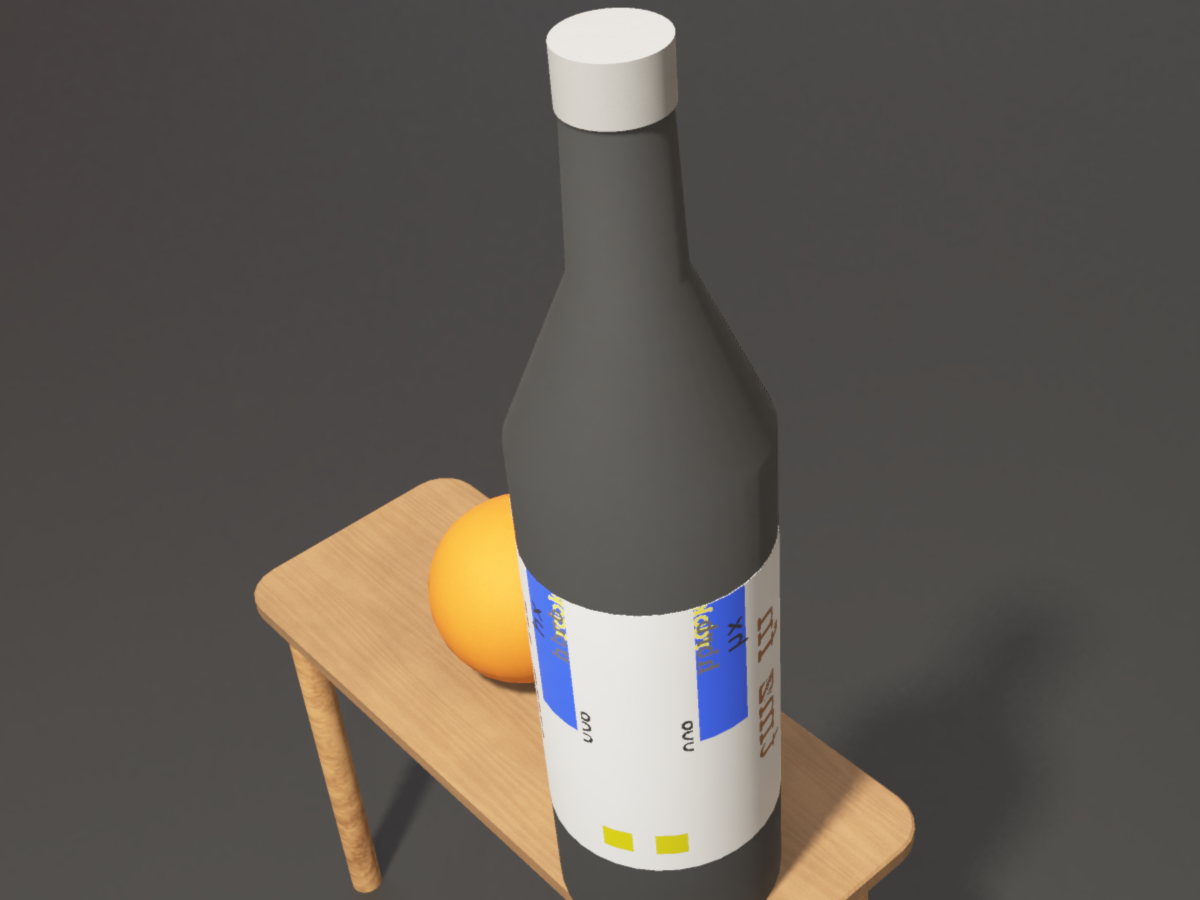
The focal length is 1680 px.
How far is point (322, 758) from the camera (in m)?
0.74
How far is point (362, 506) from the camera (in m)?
1.02
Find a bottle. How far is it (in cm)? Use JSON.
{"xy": [645, 510], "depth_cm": 43.2}
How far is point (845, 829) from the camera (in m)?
0.58
